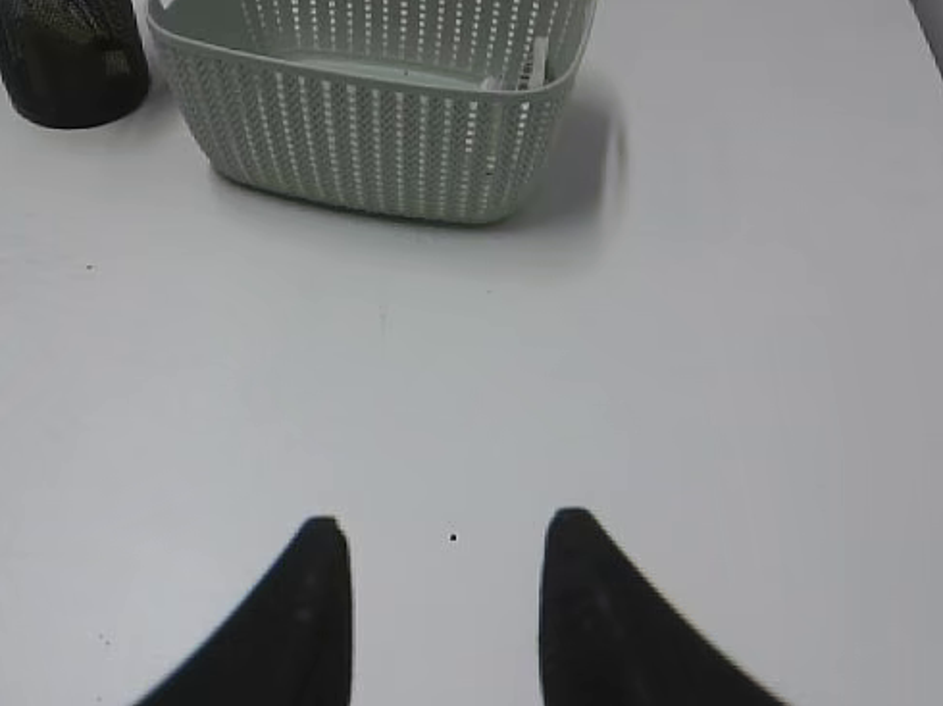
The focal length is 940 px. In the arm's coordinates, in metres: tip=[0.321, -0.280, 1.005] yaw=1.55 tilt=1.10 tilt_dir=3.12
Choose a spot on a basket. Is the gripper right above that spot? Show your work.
Basket: pixel (380, 93)
Spot straight below the gripper: below the picture
Offset right in the picture ~ -0.024 m
Offset up in the picture ~ 0.298 m
Picture right, in the arm's axes = (cos(yaw), sin(yaw)) = (cos(1.55), sin(1.55)) = (0.021, 1.000)
Picture up, in the arm's axes = (-sin(yaw), cos(yaw)) = (-1.000, 0.021)
Move = offset right * picture right + offset up * picture up = -0.024 * (0.021, 1.000) + 0.298 * (-1.000, 0.021) = (-0.299, -0.018) m
Goal = tip + move = (0.321, -0.280) + (-0.299, -0.018) = (0.022, -0.298) m
Length of the move = sqrt((-0.299)**2 + (-0.018)**2) = 0.300 m
Lined up (within 0.02 m)? 0.300 >= 0.02, so no
